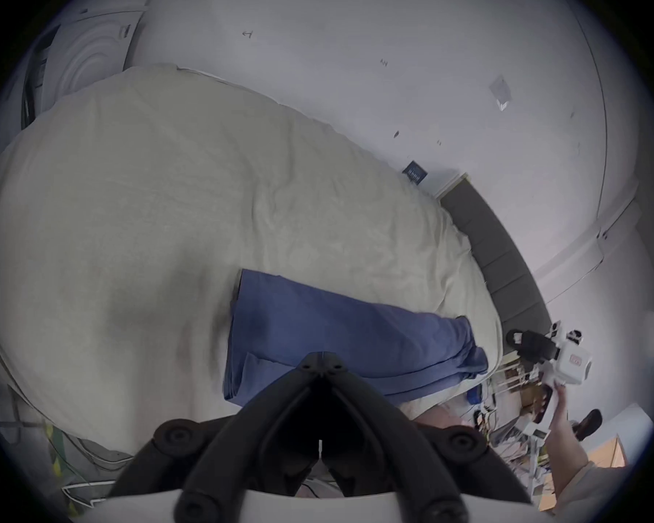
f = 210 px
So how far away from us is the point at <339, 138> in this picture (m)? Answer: The camera is 0.831 meters from the point at <339, 138>.
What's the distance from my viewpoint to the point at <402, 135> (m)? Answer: Looks like 1.050 meters.
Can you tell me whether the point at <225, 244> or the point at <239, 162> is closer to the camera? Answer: Pretty sure it's the point at <225, 244>.
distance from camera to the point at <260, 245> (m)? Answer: 0.284 meters or so.
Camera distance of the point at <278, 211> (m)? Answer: 0.339 meters, roughly.
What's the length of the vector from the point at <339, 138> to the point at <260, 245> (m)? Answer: Best guess: 0.779 meters.
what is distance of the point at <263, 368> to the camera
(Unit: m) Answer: It's roughly 0.191 meters from the lens.
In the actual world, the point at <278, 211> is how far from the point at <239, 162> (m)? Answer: About 0.138 meters apart.
